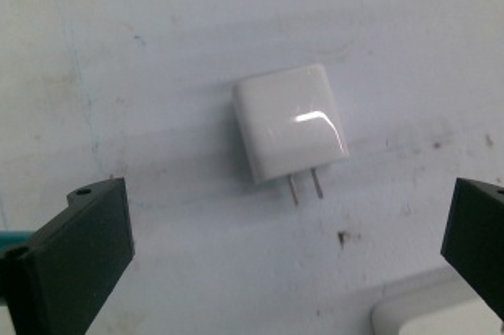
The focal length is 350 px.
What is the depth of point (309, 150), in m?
0.17
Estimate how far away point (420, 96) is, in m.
0.20
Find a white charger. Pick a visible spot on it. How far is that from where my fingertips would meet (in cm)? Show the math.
Where the fingertips would meet: pixel (285, 211), depth ≈ 11.4 cm
White charger: pixel (282, 99), depth ≈ 16.5 cm
Forward = object depth - fingertip depth = 16.5 - 11.4 = 5.1 cm
Right of the fingertips ≈ 0.3 cm
Down from the fingertips ≈ -5.0 cm
Total distance = sqrt(forward^2 + right^2 + down^2) = sqrt(5.1^2 + 0.3^2 + (-5.0)^2) = 7.1 cm
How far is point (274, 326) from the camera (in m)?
0.18
